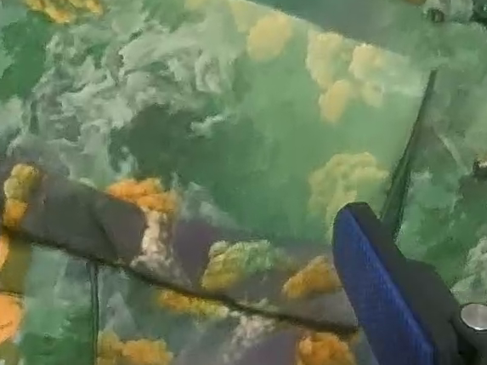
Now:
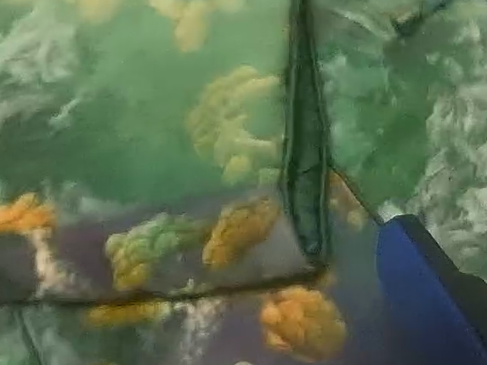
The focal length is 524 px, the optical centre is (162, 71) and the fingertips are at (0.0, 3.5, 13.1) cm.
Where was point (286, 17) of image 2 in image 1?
[410, 129]
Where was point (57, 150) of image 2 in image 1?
[192, 152]
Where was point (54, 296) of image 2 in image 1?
[142, 269]
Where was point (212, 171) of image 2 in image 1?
[319, 227]
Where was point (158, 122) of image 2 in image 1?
[286, 167]
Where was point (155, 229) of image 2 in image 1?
[256, 250]
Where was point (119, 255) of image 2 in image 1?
[218, 259]
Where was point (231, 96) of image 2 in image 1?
[351, 174]
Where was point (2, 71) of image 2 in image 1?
[159, 61]
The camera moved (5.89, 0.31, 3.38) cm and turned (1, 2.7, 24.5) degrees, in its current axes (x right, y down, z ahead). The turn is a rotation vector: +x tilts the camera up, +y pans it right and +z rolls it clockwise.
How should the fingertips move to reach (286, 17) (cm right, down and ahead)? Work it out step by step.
Match in image 1: (410, 129)
Lens distortion: too large to triangulate
Estimated depth ≈ 20.6 cm
Right of the camera = (x − centre x) × depth ÷ focal length = (286 − 162) × 20.6 ÷ 524 = 4.9 cm
Down from the camera = (y − centre y) × depth ÷ focal length = (17 − 71) × 20.6 ÷ 524 = -2.1 cm
From the fingertips = (right, down, depth) − fingertips = (4.9, -2.1, 20.6) − (0.0, 3.5, 13.1) = (4.9, -5.6, 7.5) cm
If I closed now, would that point be between the fingertips? no
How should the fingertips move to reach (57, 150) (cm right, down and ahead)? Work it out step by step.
Match in image 1: (192, 152)
Lens distortion: small
With the camera's turn undone = (192, 152) rotated by (-1, -2.7, -24.5) degrees = (201, 146)
Shift in x = 201 − 57 = 144 px
Pixels from centre = 201 − 162 = 39 px
Depth = (focal length × move right − pixels from centre × move ahead) ÷ shift = (524 × 5.89 − 39 × 3.38) ÷ 144 = (3086.36 − 131.82) ÷ 144 = 2954.54 ÷ 144 = 20.5 cm
Right of the camera = (x − centre x) × depth ÷ focal length = (57 − 162) × 20.5 ÷ 524 = -4.1 cm
Down from the camera = (y − centre y) × depth ÷ focal length = (150 − 71) × 20.5 ÷ 524 = 3.1 cm
From the fingertips = (right, down, depth) − fingertips = (-4.1, 3.1, 20.5) − (0.0, 3.5, 13.1) = (-4.1, -0.4, 7.4) cm
If I closed now, would that point be between the fingertips? no
